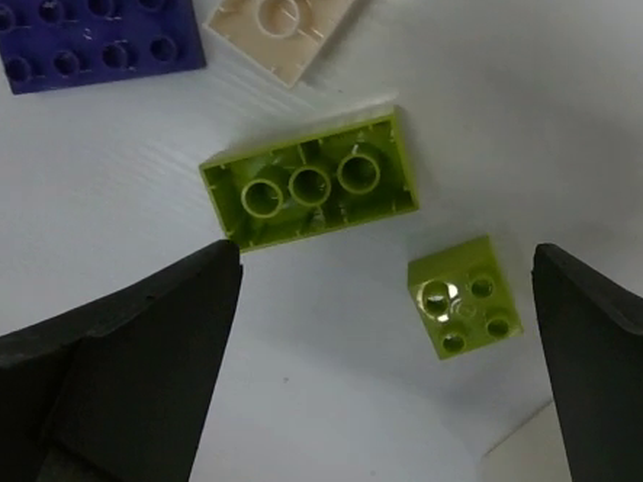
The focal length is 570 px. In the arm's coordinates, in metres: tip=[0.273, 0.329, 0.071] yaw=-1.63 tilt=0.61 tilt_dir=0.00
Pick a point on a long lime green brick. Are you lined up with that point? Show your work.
Long lime green brick: at (311, 183)
Going straight down, the gripper lands at: (393, 214)
Error right in the image ~ -0.028 m
Error up in the image ~ 0.009 m
Image right, in the arm's axes = (cos(yaw), sin(yaw)) = (cos(-1.63), sin(-1.63)) = (-0.059, -0.998)
Image up, in the arm's axes = (-sin(yaw), cos(yaw)) = (0.998, -0.059)
Move = error right * image right + error up * image up = -0.028 * (-0.059, -0.998) + 0.009 * (0.998, -0.059) = (0.011, 0.027) m
Target = tip + move = (0.273, 0.329) + (0.011, 0.027) = (0.284, 0.356) m
Distance to move = sqrt(0.011**2 + 0.027**2) = 0.029 m
Lined up (within 0.02 m)? 0.029 >= 0.02, so no
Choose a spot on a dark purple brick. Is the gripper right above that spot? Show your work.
Dark purple brick: at (95, 31)
Going straight down, the gripper lands at: (393, 214)
Error right in the image ~ -0.096 m
Error up in the image ~ 0.057 m
Image right, in the arm's axes = (cos(yaw), sin(yaw)) = (cos(-1.63), sin(-1.63)) = (-0.059, -0.998)
Image up, in the arm's axes = (-sin(yaw), cos(yaw)) = (0.998, -0.059)
Move = error right * image right + error up * image up = -0.096 * (-0.059, -0.998) + 0.057 * (0.998, -0.059) = (0.063, 0.092) m
Target = tip + move = (0.273, 0.329) + (0.063, 0.092) = (0.336, 0.421) m
Distance to move = sqrt(0.063**2 + 0.092**2) = 0.112 m
Lined up (within 0.02 m)? 0.112 >= 0.02, so no
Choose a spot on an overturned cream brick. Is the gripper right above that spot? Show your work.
Overturned cream brick: at (298, 7)
Going straight down, the gripper lands at: (393, 214)
Error right in the image ~ -0.027 m
Error up in the image ~ 0.064 m
Image right, in the arm's axes = (cos(yaw), sin(yaw)) = (cos(-1.63), sin(-1.63)) = (-0.059, -0.998)
Image up, in the arm's axes = (-sin(yaw), cos(yaw)) = (0.998, -0.059)
Move = error right * image right + error up * image up = -0.027 * (-0.059, -0.998) + 0.064 * (0.998, -0.059) = (0.065, 0.023) m
Target = tip + move = (0.273, 0.329) + (0.065, 0.023) = (0.338, 0.352) m
Distance to move = sqrt(0.065**2 + 0.023**2) = 0.069 m
Lined up (within 0.02 m)? 0.069 >= 0.02, so no
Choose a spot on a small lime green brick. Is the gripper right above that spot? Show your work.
Small lime green brick: at (468, 298)
Going straight down, the gripper lands at: (393, 214)
Error right in the image ~ 0.025 m
Error up in the image ~ -0.030 m
Image right, in the arm's axes = (cos(yaw), sin(yaw)) = (cos(-1.63), sin(-1.63)) = (-0.059, -0.998)
Image up, in the arm's axes = (-sin(yaw), cos(yaw)) = (0.998, -0.059)
Move = error right * image right + error up * image up = 0.025 * (-0.059, -0.998) + (-0.030) * (0.998, -0.059) = (-0.031, -0.023) m
Target = tip + move = (0.273, 0.329) + (-0.031, -0.023) = (0.242, 0.306) m
Distance to move = sqrt((-0.031)**2 + (-0.023)**2) = 0.039 m
Lined up (within 0.02 m)? 0.039 >= 0.02, so no
